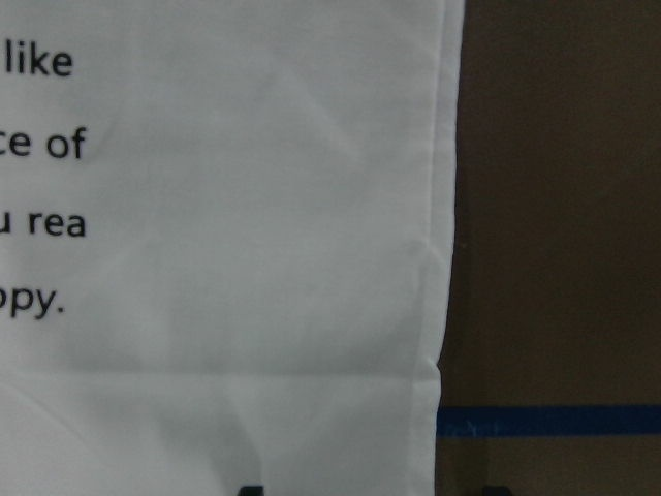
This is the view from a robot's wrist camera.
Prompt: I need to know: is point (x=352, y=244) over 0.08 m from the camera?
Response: Yes

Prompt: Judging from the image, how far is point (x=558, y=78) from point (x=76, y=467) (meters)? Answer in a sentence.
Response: They're about 0.185 m apart.

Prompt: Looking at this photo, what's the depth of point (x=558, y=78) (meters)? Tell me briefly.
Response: 0.137 m from the camera.

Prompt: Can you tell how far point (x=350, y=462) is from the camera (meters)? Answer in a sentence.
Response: It's 0.149 m away.

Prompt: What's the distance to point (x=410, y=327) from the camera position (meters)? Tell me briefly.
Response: 0.144 m.

